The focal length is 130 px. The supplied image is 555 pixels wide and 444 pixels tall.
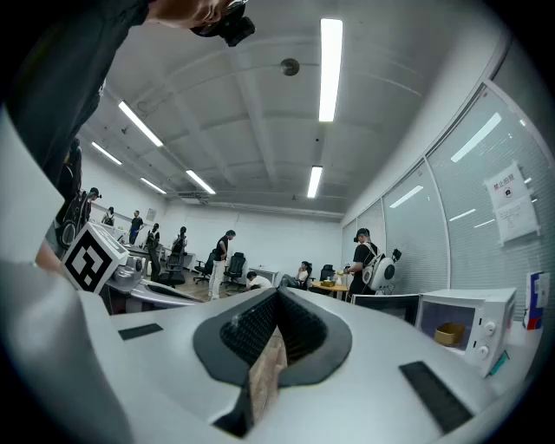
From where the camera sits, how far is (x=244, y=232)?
14.447 ft

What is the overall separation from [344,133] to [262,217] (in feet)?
11.107

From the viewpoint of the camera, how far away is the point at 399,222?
144.7cm

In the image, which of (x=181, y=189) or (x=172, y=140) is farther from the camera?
(x=181, y=189)

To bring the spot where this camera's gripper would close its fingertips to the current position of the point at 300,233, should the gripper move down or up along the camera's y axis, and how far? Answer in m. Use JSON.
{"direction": "down", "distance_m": 0.295}

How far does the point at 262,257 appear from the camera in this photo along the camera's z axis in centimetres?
407.6

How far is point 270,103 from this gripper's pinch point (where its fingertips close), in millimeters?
2882

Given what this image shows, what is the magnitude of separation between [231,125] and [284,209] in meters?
2.680

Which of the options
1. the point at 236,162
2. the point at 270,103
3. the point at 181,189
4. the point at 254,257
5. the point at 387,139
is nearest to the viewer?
the point at 387,139

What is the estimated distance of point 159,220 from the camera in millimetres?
4720

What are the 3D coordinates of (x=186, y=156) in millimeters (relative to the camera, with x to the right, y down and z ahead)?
(-2871, -2058, 3326)

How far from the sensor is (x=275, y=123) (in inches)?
91.46

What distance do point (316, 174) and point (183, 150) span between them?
379.6 cm

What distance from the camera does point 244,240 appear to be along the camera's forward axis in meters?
4.320

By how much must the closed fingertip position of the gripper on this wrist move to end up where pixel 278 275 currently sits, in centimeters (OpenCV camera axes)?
(1.0, 154.1, 372.2)

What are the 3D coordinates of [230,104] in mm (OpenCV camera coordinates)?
(-931, -2276, 1934)

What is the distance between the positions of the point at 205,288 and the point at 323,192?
4435mm

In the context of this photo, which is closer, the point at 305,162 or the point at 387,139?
the point at 387,139

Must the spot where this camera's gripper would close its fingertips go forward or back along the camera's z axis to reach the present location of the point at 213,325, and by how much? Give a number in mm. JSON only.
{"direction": "back", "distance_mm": 53}

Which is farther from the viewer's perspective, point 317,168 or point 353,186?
point 353,186

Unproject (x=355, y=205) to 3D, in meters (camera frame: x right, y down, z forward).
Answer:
(1.949, -0.454, 3.067)

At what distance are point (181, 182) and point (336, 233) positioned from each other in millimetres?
6228

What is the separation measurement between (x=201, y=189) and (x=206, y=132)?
234.1cm

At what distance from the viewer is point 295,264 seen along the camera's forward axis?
387.4 centimetres

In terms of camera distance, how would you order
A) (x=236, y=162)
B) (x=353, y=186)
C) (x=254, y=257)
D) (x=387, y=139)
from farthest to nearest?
(x=254, y=257)
(x=236, y=162)
(x=353, y=186)
(x=387, y=139)

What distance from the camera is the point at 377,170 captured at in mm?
2052

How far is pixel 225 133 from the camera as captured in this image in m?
2.626
